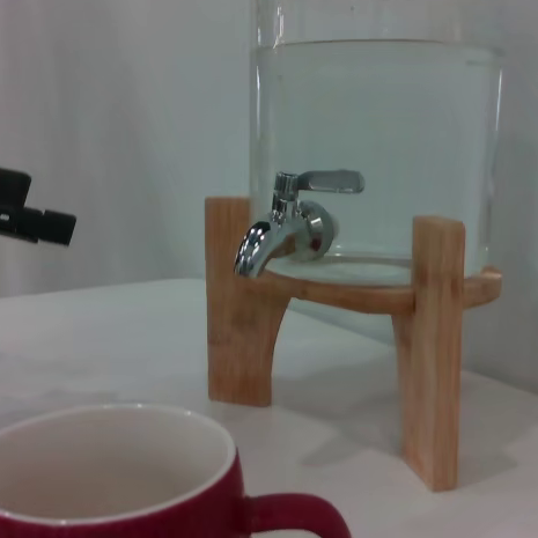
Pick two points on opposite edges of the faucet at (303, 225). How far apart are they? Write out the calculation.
Actual size ≈ 3.9 cm
Opposite edges: (271, 209), (332, 241)
Size in pixels = √((332 − 271)² + (241 − 209)²) = 69 px
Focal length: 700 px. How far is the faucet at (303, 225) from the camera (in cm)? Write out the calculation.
Depth = focal length × actual size ÷ size in pixels = 700 × 3.9 ÷ 69 = 39.6 cm
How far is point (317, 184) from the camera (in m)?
0.35
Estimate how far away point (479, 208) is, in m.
0.40
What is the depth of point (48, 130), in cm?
116.4
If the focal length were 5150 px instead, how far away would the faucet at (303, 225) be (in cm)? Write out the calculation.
Depth = focal length × actual size ÷ size in pixels = 5150 × 3.9 ÷ 69 = 291.1 cm
